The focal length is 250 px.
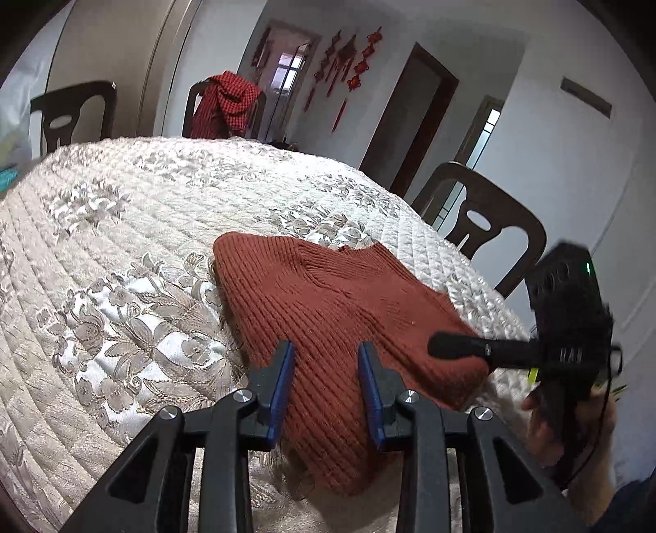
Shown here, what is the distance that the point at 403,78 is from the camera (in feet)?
7.207

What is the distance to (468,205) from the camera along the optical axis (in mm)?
596

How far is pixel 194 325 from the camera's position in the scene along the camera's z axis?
15.8cm

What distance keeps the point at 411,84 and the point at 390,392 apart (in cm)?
345.6

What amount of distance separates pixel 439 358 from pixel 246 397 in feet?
0.404

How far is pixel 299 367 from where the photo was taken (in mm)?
123

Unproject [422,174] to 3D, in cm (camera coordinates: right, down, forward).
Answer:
(121.9, -132.5, 275.0)

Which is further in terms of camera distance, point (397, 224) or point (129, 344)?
point (397, 224)

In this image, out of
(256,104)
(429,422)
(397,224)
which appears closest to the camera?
(429,422)

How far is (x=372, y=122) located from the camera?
2.092m

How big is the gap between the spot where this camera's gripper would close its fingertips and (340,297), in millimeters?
56

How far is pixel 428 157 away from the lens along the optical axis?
8.617 feet

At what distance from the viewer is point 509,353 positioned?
0.119 metres

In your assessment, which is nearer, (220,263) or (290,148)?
(220,263)

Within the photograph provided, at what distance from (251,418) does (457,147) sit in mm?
3187

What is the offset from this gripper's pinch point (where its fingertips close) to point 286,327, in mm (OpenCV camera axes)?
(-21, -9, 11)

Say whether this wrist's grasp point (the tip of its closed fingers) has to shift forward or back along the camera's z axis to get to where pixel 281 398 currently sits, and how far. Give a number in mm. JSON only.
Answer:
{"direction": "back", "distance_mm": 45}

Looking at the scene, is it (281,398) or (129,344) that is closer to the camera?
(281,398)

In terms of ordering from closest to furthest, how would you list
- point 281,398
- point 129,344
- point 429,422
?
point 429,422
point 281,398
point 129,344

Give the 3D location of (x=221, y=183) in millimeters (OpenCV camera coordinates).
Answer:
(-154, -148, 338)

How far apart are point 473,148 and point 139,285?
10.332ft

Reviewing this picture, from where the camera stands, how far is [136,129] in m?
0.676

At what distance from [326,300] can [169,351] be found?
4.37 inches

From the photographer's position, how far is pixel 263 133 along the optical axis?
3.460 m

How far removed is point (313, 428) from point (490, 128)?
3.171 meters

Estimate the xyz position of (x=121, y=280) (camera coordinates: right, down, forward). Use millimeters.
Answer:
(-164, -1, 157)

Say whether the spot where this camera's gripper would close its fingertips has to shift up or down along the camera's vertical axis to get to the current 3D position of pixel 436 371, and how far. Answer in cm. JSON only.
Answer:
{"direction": "down", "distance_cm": 2.1}
